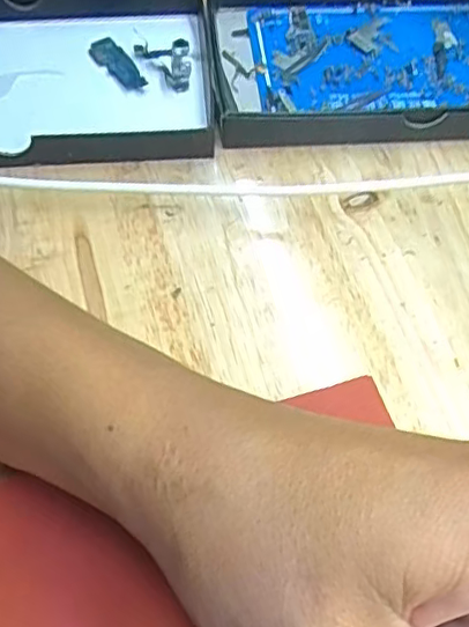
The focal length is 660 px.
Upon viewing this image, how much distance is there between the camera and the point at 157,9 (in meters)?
0.349

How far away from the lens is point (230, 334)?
0.246 metres

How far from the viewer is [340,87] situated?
0.314m

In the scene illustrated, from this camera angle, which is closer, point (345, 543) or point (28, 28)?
point (345, 543)

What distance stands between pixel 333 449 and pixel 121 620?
0.090m

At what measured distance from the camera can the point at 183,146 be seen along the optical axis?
29.7 centimetres

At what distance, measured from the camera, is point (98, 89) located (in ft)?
1.140

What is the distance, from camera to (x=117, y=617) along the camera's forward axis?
17.9cm

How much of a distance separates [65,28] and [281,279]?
195 millimetres

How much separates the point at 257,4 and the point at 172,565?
0.295 metres

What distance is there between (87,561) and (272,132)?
0.636ft

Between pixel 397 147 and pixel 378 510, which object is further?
pixel 397 147

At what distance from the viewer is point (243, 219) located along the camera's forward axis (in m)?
0.282

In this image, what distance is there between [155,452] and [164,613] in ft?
0.217

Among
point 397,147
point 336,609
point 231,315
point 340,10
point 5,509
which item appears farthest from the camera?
point 340,10

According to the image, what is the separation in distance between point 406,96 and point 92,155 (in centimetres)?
14.4

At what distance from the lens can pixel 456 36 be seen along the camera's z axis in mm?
339

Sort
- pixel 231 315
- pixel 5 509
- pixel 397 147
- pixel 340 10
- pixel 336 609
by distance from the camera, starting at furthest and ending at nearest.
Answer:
pixel 340 10
pixel 397 147
pixel 231 315
pixel 5 509
pixel 336 609

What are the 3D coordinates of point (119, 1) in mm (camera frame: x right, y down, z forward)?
(-56, -151, 348)

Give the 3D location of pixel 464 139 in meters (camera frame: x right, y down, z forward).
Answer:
(0.105, -0.078, 0.304)

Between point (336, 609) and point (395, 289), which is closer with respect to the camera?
point (336, 609)

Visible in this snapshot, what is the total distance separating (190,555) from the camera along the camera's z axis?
134 mm

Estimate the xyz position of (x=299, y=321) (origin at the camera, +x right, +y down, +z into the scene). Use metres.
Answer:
(0.025, 0.003, 0.248)
